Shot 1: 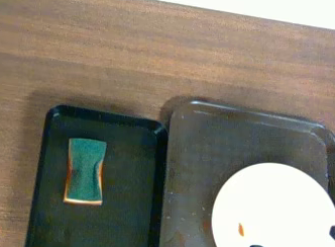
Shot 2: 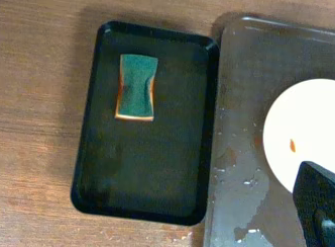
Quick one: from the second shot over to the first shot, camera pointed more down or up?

up

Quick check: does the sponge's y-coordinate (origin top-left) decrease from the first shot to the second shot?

yes

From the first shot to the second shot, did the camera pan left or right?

left

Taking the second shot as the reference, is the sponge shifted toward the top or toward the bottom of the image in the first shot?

toward the bottom

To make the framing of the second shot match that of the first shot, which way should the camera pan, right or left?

right

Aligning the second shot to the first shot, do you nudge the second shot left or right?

left

